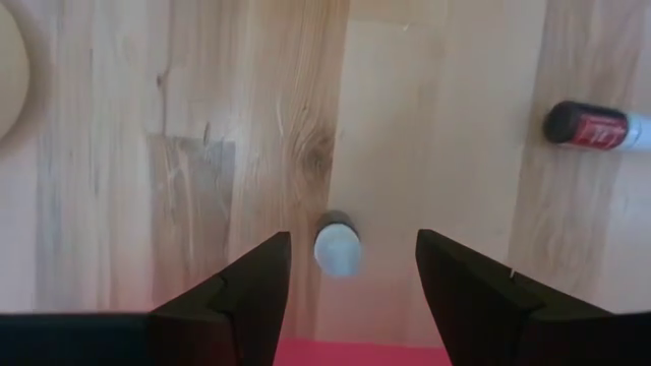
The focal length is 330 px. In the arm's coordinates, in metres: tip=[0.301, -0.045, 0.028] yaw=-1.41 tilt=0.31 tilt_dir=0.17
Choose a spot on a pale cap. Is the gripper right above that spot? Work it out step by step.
Pale cap: at (336, 244)
Going straight down, the gripper lands at: (355, 236)
Gap right in the image ≈ -0.007 m
Gap up in the image ≈ -0.003 m
Image right, in the arm's axes = (cos(yaw), sin(yaw)) = (cos(-1.41), sin(-1.41)) = (0.160, -0.987)
Image up, in the arm's axes = (-sin(yaw), cos(yaw)) = (0.987, 0.160)
Move = gap right · image right + gap up · image up = -0.007 · (0.160, -0.987) + (-0.003) · (0.987, 0.160) = (-0.004, 0.006) m
Target = tip + move = (0.301, -0.045) + (-0.004, 0.006) = (0.297, -0.039) m
Distance to move = √((-0.004)² + 0.006²) = 0.007 m
Lined up (within 0.02 m)? 0.007 < 0.02, so yes
